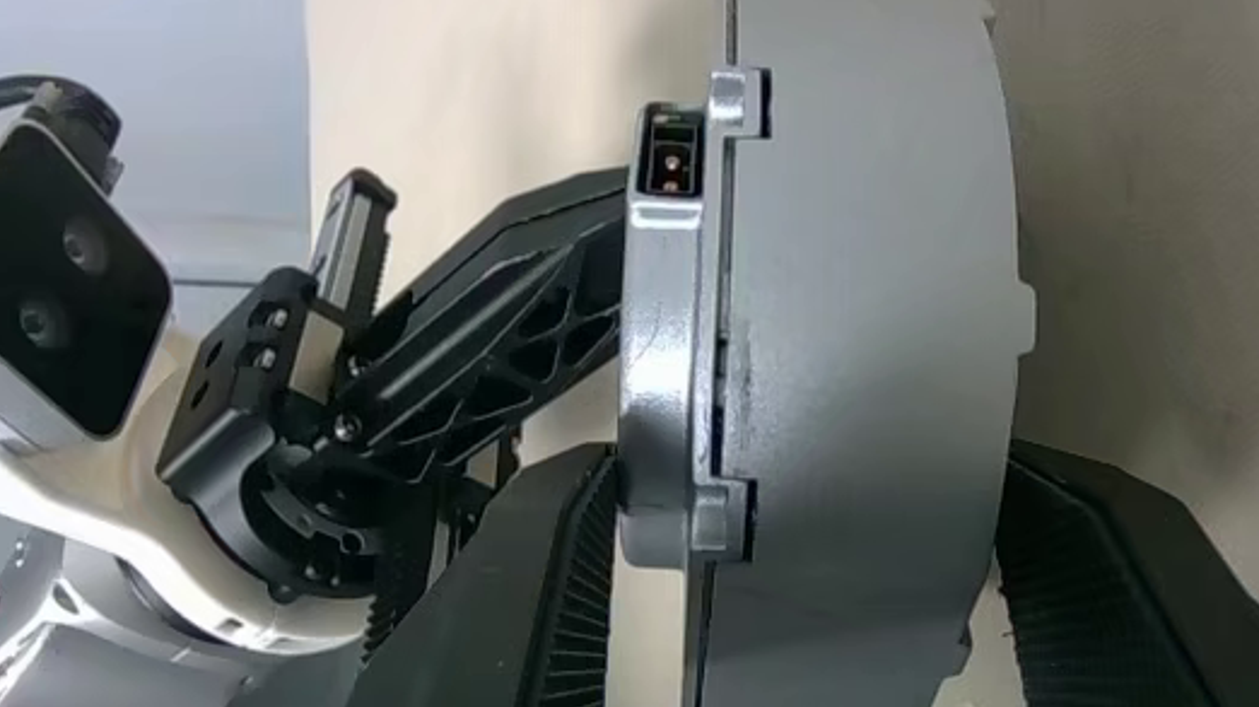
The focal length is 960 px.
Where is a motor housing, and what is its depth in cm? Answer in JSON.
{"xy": [871, 273], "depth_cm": 8.0}
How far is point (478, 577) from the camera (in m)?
0.07
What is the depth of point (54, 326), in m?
0.14
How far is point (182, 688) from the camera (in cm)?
19.8
